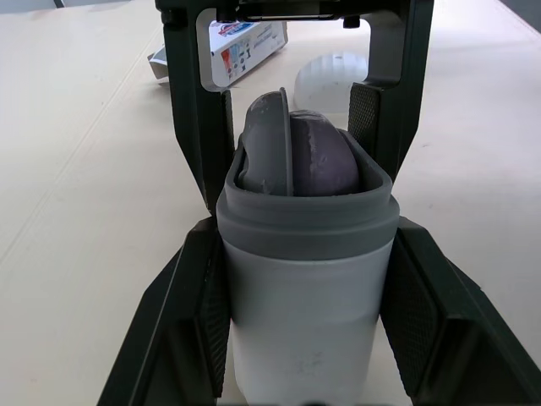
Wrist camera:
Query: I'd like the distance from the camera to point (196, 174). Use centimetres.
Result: 10.3
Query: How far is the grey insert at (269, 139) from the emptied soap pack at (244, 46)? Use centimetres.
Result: 26.9
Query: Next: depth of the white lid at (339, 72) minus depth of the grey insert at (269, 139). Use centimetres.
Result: 18.9
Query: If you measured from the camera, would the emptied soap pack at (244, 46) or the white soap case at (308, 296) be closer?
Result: white soap case
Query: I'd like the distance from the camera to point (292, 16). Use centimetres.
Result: 9.5
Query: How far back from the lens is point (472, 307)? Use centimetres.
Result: 6.1
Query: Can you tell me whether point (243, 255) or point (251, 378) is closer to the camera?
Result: point (243, 255)
